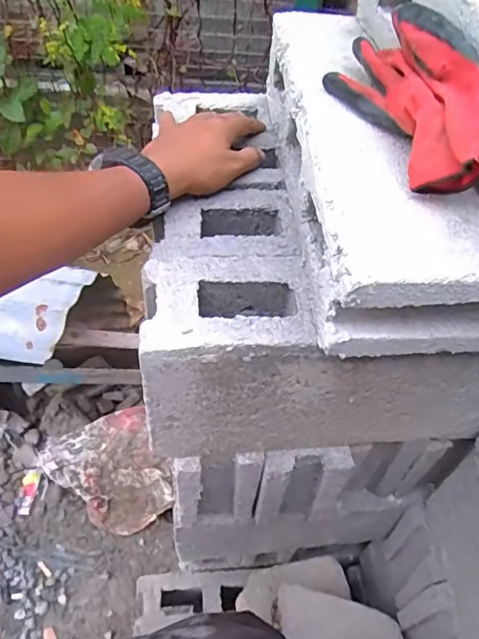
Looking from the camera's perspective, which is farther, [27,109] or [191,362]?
[27,109]

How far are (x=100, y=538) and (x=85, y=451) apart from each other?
8.87 inches

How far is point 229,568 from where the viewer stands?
3.298 feet

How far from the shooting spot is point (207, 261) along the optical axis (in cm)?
43.4

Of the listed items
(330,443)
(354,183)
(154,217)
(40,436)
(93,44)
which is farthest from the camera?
(40,436)

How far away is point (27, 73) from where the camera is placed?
1.51 metres

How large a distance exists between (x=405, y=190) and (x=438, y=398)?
22.1cm

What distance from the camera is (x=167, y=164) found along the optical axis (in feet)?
1.50

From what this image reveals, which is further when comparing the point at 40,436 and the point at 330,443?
the point at 40,436

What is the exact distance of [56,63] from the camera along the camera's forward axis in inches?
55.34

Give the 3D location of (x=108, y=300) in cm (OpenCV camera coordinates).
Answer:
(-35.9, -5.4, 136.9)

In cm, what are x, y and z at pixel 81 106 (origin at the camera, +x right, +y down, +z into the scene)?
(-48.1, -64.8, 148.5)

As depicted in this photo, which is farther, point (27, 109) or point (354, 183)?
point (27, 109)

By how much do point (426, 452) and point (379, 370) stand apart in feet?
0.70

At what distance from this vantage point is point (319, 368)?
423mm

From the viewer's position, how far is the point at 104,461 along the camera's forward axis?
1.34 m

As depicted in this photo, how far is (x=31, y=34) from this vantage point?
1.36 meters

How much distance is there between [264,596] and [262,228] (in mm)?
652

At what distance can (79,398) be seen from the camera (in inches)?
60.54

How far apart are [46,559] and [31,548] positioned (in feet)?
0.15

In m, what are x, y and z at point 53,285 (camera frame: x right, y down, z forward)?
(-0.401, -0.073, 1.076)

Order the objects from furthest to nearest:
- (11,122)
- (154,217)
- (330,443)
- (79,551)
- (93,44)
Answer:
1. (11,122)
2. (79,551)
3. (93,44)
4. (330,443)
5. (154,217)

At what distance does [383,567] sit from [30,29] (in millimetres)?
1560
